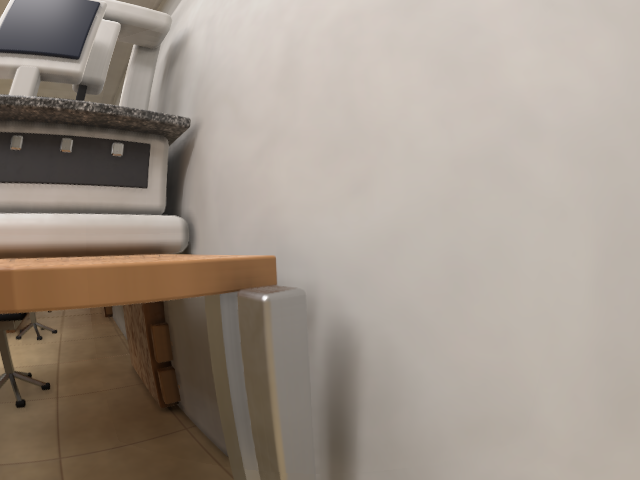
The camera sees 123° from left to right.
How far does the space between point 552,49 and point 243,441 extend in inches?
30.98

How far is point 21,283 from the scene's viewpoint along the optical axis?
0.199 m

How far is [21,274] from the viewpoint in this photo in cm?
20.0

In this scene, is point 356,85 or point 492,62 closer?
point 492,62

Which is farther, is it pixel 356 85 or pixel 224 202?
pixel 224 202

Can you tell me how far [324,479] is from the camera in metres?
0.540

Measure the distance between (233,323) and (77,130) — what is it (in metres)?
0.824

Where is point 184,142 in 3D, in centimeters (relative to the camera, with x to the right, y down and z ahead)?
(-52.1, -37.5, 102.2)

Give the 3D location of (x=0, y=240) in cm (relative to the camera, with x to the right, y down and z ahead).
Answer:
(-86.3, 0.1, 46.8)

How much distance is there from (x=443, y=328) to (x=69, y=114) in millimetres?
1083

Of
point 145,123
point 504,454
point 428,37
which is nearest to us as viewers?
point 504,454

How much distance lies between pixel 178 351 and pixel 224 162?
0.841 meters

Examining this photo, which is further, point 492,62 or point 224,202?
point 224,202

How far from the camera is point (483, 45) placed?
1.039 feet

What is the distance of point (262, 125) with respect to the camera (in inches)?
26.13

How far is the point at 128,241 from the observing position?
77.3 centimetres

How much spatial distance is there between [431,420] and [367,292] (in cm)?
23.6

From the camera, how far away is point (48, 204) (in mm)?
622

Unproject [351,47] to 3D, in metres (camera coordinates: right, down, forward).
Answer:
(0.059, -0.363, 0.478)

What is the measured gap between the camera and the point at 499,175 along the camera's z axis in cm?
32.5

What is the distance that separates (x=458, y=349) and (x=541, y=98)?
1.163 feet

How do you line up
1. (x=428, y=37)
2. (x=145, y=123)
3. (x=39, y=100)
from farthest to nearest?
(x=145, y=123), (x=39, y=100), (x=428, y=37)

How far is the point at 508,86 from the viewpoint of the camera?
0.993 feet
